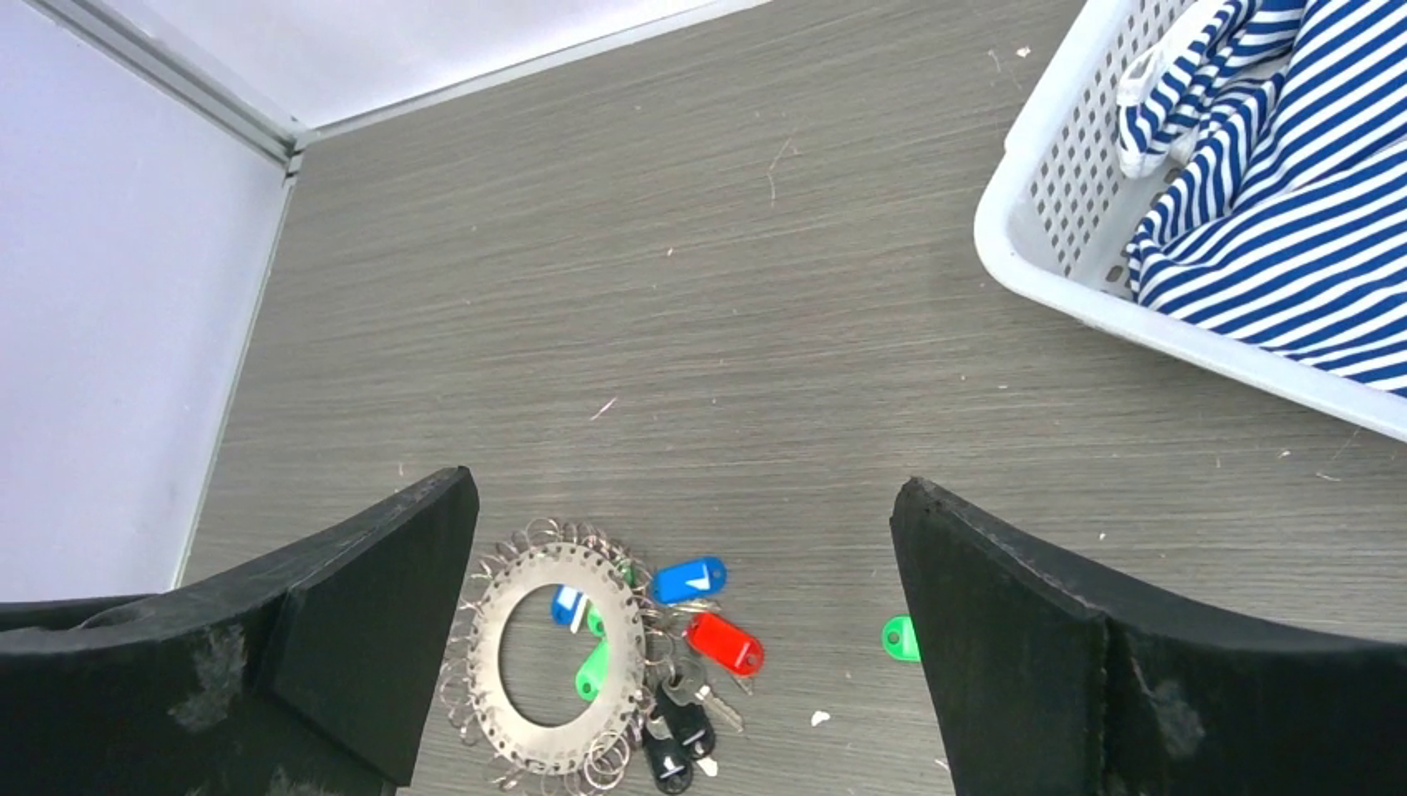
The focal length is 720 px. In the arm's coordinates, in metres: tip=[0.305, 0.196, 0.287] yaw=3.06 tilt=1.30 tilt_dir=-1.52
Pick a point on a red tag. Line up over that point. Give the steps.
Red tag: at (715, 637)
Spot straight below the gripper: (909, 621)
Gap right in the picture ≈ -0.107 m
Gap up in the picture ≈ -0.004 m
Picture right, in the arm's axes = (cos(yaw), sin(yaw)) = (cos(3.06), sin(3.06)) = (-0.997, 0.082)
Picture up, in the arm's axes = (-sin(yaw), cos(yaw)) = (-0.082, -0.997)
Move = gap right * picture right + gap up * picture up = -0.107 * (-0.997, 0.082) + (-0.004) * (-0.082, -0.997) = (0.107, -0.005) m
Target = tip + move = (0.305, 0.196) + (0.107, -0.005) = (0.412, 0.191) m
Distance to move = sqrt(0.107^2 + (-0.005)^2) = 0.107 m
Lined up to begin with (within 0.02 m)? 0.107 >= 0.02, so no
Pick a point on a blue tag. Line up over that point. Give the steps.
Blue tag: at (696, 579)
Spot straight below the gripper: (909, 621)
Gap right in the picture ≈ -0.120 m
Gap up in the picture ≈ 0.029 m
Picture right, in the arm's axes = (cos(yaw), sin(yaw)) = (cos(3.06), sin(3.06)) = (-0.997, 0.082)
Picture up, in the arm's axes = (-sin(yaw), cos(yaw)) = (-0.082, -0.997)
Move = gap right * picture right + gap up * picture up = -0.120 * (-0.997, 0.082) + 0.029 * (-0.082, -0.997) = (0.117, -0.039) m
Target = tip + move = (0.305, 0.196) + (0.117, -0.039) = (0.422, 0.157) m
Distance to move = sqrt(0.117^2 + (-0.039)^2) = 0.123 m
Lined up to begin with (within 0.02 m)? 0.123 >= 0.02, so no
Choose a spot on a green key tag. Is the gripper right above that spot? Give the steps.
Green key tag: at (593, 667)
Spot straight below the gripper: (909, 621)
Gap right in the picture ≈ -0.190 m
Gap up in the picture ≈ -0.019 m
Picture right, in the arm's axes = (cos(yaw), sin(yaw)) = (cos(3.06), sin(3.06)) = (-0.997, 0.082)
Picture up, in the arm's axes = (-sin(yaw), cos(yaw)) = (-0.082, -0.997)
Move = gap right * picture right + gap up * picture up = -0.190 * (-0.997, 0.082) + (-0.019) * (-0.082, -0.997) = (0.191, 0.003) m
Target = tip + move = (0.305, 0.196) + (0.191, 0.003) = (0.496, 0.199) m
Distance to move = sqrt(0.191^2 + 0.003^2) = 0.191 m
Lined up (within 0.02 m)? 0.191 >= 0.02, so no
